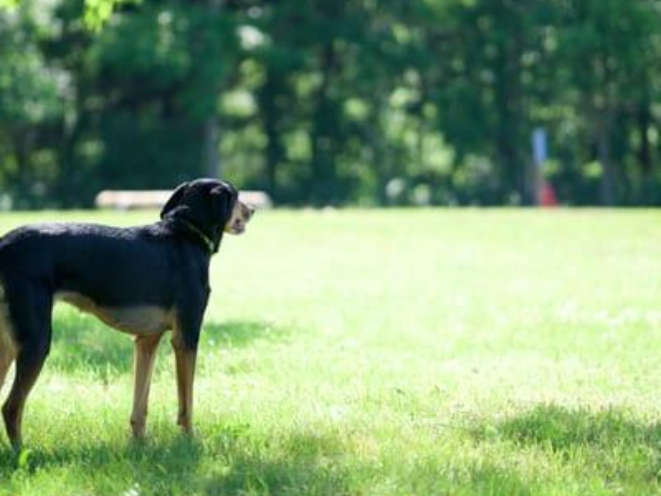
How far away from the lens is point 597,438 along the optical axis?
12874 millimetres

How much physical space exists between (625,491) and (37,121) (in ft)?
219

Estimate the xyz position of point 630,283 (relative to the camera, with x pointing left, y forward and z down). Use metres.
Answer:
(-3.48, 29.43, 0.41)

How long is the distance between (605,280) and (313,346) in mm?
11005

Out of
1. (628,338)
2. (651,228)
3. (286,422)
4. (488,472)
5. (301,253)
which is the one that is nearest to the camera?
(488,472)

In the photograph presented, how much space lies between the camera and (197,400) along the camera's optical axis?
15188 mm

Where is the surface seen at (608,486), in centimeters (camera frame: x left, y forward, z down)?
(-121, 1100, 103)

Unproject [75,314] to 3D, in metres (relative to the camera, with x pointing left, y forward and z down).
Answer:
(2.43, 24.18, 0.64)

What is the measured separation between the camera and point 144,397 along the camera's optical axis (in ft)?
41.8

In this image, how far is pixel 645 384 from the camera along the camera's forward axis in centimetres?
1626

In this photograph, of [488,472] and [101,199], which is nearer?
[488,472]

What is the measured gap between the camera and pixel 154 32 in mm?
79841

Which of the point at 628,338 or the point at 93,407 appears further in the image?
the point at 628,338

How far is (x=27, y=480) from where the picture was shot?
10.8m

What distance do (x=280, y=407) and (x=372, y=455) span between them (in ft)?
7.95

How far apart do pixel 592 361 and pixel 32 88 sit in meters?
56.2

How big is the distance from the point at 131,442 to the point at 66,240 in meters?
1.24

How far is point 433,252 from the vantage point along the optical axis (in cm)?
4100

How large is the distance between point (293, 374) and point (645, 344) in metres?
3.66

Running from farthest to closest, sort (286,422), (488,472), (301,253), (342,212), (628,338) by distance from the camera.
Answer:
(342,212)
(301,253)
(628,338)
(286,422)
(488,472)

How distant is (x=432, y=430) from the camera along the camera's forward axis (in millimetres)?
13270

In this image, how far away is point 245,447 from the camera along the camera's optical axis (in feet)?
40.6

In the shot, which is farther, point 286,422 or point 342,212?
point 342,212
